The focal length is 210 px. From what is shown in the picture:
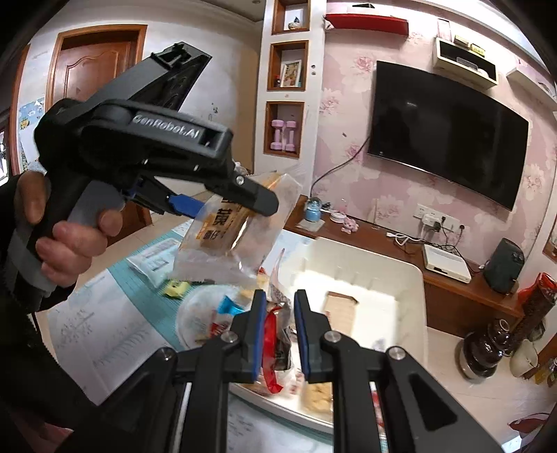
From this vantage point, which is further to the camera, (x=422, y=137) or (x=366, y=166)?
(x=366, y=166)

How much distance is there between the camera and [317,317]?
0.10m

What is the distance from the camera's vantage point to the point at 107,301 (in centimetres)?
31.8

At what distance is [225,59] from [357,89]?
187.0 cm

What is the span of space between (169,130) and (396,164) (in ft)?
4.42

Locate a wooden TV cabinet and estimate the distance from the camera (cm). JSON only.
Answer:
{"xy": [453, 289], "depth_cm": 83.7}

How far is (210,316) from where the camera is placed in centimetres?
33.1

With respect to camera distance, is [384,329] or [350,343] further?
[384,329]

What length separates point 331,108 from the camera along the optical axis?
115.1 cm

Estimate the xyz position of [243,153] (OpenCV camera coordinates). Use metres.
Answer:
(-0.519, -1.231, 2.870)

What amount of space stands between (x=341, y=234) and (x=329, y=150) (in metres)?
0.56

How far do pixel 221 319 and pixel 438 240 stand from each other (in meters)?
1.41

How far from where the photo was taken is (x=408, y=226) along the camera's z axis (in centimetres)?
122.0

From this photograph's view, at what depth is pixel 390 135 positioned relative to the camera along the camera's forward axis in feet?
3.29

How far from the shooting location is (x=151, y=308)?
32.8 cm

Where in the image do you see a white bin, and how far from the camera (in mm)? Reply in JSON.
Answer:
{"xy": [383, 258], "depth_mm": 364}

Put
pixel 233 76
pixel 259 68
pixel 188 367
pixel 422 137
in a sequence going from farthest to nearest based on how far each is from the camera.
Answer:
pixel 233 76, pixel 259 68, pixel 422 137, pixel 188 367

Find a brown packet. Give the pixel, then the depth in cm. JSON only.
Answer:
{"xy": [341, 310], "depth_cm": 34.4}

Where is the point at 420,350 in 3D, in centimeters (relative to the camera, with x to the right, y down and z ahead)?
(18.9, 14.9, 21.2)

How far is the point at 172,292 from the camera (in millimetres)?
353
